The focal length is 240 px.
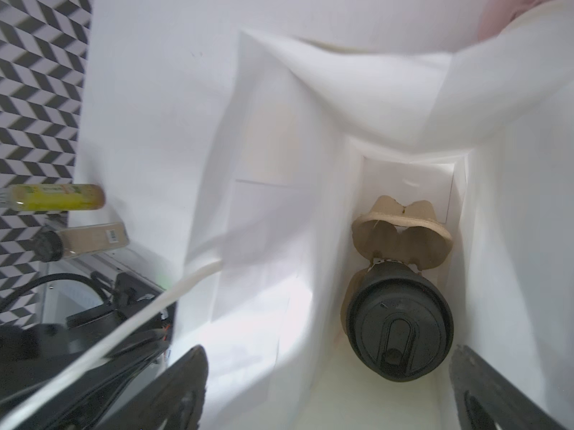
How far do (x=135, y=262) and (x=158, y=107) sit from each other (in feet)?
0.874

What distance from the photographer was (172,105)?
42.9 centimetres

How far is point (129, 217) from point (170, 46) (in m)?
0.285

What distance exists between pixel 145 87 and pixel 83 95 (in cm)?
14.7

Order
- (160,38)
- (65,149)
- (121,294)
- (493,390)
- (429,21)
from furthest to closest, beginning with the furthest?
(65,149), (121,294), (160,38), (429,21), (493,390)

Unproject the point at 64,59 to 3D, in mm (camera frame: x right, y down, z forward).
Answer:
(-407, -269, 525)

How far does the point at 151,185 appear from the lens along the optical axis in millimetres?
461

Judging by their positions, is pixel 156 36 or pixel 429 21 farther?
pixel 156 36

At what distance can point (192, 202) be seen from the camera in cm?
42.9

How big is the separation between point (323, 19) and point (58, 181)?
584 millimetres

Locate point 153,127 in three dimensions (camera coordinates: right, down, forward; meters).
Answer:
(-0.220, -0.137, 0.449)

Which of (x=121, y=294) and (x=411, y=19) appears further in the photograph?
(x=121, y=294)

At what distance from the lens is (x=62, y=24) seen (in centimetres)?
50.8

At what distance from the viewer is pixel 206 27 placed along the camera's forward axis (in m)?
0.393

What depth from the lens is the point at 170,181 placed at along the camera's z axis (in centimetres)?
44.3

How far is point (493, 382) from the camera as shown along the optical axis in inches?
2.43

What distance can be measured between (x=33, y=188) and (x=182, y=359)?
50.0 centimetres

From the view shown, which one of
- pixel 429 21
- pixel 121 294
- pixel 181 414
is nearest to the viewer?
pixel 181 414

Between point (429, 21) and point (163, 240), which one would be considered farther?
point (163, 240)

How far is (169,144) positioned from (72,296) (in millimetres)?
390

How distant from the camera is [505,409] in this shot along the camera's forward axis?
56mm

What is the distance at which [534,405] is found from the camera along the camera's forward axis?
0.052 m

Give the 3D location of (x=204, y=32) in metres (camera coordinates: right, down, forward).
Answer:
(-0.120, -0.258, 0.395)
